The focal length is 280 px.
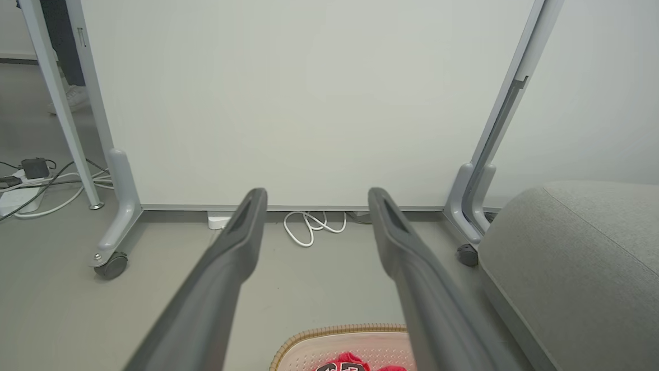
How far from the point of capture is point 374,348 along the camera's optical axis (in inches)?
18.20

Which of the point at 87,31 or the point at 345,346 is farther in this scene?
the point at 87,31

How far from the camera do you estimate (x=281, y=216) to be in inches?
35.15

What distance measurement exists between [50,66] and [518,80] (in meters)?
1.209

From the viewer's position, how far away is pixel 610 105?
0.760 meters

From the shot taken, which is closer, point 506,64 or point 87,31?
point 87,31

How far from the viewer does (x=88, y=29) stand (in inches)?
20.25

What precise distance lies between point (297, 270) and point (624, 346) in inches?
23.83

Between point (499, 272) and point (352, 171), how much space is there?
1.381 ft

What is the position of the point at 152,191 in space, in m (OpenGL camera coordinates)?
(-0.479, -0.017, -0.729)

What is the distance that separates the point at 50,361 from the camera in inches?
18.43

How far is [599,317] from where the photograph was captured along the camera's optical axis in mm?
385

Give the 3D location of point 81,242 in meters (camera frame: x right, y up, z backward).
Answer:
(-0.661, -0.154, -0.705)

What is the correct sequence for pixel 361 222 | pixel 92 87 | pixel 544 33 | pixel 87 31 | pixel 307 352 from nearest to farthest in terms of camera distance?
1. pixel 307 352
2. pixel 87 31
3. pixel 92 87
4. pixel 544 33
5. pixel 361 222

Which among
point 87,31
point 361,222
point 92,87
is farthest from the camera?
point 361,222

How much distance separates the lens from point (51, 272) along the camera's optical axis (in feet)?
2.030

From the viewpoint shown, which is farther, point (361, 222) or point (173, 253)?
point (361, 222)

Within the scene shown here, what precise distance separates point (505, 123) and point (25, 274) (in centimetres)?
128.5

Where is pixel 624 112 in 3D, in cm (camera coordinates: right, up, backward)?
(89.2, 22.0, -77.9)

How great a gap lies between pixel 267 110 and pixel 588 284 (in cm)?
68.5

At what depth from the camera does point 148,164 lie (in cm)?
68.6

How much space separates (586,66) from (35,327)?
142.1 centimetres

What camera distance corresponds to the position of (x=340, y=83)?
64.2 cm
